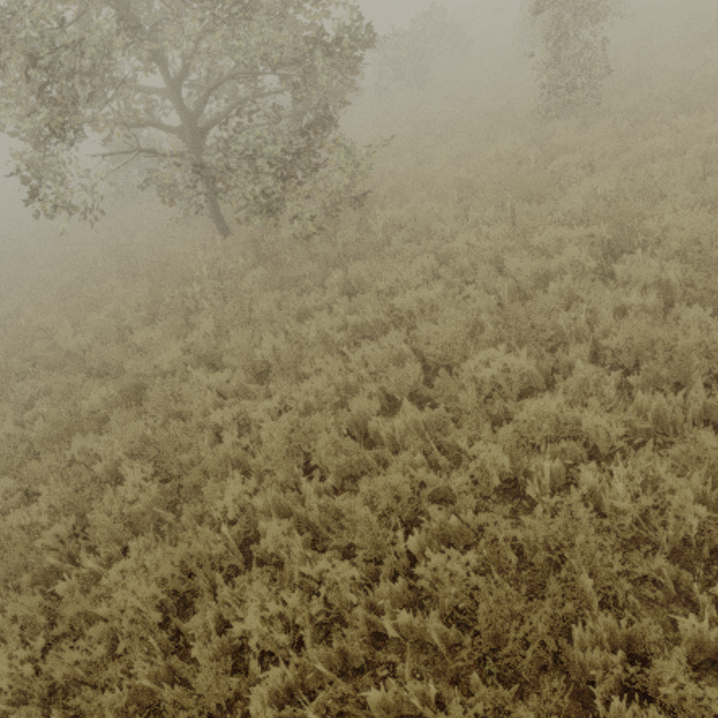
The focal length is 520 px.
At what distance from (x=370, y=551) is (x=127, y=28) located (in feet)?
29.1

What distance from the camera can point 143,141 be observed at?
20182 millimetres

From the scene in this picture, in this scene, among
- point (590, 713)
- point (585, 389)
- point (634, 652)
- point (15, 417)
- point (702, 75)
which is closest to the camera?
point (590, 713)

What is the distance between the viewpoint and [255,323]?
26.9ft

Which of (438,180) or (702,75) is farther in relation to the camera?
(702,75)

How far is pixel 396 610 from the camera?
3.88 m

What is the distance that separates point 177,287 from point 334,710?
8.66 m

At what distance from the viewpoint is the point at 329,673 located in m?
3.57

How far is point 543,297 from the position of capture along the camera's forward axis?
6.32 metres

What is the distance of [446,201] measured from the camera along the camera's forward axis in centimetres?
1013

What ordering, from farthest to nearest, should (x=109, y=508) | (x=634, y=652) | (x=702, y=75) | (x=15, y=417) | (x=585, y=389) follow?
1. (x=702, y=75)
2. (x=15, y=417)
3. (x=109, y=508)
4. (x=585, y=389)
5. (x=634, y=652)

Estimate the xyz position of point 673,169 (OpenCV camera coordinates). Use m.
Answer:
(4.53, -2.80, 7.93)

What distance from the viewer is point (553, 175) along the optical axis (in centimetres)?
955

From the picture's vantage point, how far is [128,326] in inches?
401

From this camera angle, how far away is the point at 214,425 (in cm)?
663

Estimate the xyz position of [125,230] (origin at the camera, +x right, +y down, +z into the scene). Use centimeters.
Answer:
(-778, -428, 1626)

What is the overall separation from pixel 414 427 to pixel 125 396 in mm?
4601

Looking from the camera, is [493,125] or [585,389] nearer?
[585,389]

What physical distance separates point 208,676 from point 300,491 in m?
1.95

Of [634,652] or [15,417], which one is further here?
[15,417]

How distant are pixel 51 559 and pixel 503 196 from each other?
8622 millimetres

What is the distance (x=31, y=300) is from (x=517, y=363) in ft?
44.2

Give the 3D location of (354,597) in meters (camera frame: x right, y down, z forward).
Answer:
(-0.06, 1.69, 3.86)
